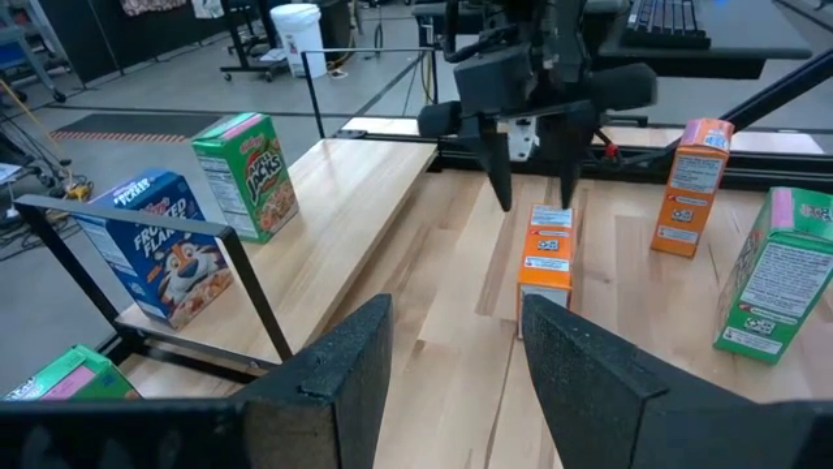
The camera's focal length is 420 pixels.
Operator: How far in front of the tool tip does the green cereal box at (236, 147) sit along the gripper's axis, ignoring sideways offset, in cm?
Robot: Approximately 31.5 cm.
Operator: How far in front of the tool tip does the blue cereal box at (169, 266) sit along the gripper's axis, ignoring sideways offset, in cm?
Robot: Approximately 22.4 cm.
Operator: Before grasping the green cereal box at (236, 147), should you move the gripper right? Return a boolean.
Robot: False
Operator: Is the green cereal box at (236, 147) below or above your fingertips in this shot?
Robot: In the shot, the green cereal box at (236, 147) is above the fingertips.
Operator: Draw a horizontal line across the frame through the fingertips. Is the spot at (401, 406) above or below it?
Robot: In the frame, the spot at (401, 406) is below the fingertips.
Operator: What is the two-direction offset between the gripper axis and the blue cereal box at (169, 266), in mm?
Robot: Go 221 mm left and 87 mm down.
